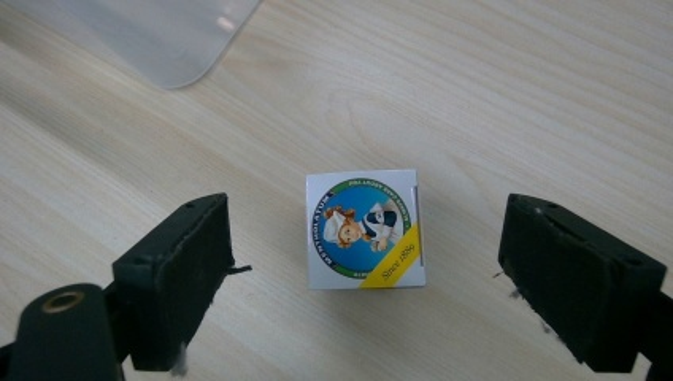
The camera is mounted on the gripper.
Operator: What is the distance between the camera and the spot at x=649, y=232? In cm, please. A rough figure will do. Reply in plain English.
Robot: Close to 19 centimetres.
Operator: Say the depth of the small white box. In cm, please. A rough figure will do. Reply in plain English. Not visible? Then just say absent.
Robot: I'd estimate 13 centimetres.
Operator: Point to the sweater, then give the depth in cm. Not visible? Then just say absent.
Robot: absent
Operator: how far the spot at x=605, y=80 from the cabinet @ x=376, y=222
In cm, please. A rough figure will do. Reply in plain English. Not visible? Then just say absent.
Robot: absent
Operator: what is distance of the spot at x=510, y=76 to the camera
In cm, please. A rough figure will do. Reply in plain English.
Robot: 21 centimetres or so.
